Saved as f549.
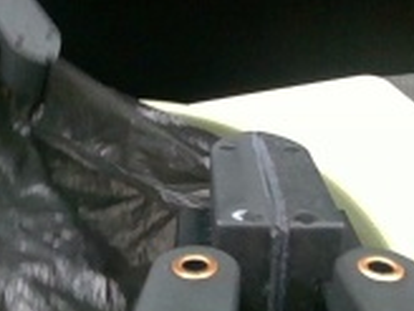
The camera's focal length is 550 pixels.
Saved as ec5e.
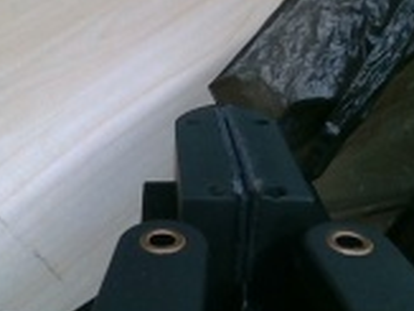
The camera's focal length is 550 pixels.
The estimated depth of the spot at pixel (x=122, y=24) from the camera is thirty-five centimetres.
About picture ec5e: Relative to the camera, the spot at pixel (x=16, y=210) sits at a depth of twenty-seven centimetres.
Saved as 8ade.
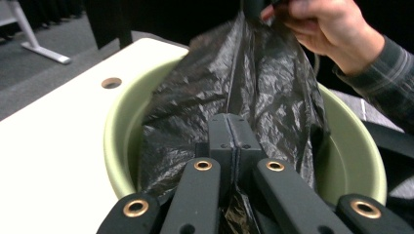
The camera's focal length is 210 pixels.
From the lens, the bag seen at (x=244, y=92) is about sixteen centimetres away.
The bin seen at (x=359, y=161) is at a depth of seventeen centimetres.
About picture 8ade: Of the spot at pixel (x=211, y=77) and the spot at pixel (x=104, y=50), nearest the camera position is the spot at pixel (x=211, y=77).
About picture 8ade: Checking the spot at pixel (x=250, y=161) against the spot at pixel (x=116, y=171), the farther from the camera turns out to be the spot at pixel (x=116, y=171).
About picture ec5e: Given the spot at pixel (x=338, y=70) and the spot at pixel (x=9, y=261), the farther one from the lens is the spot at pixel (x=9, y=261).
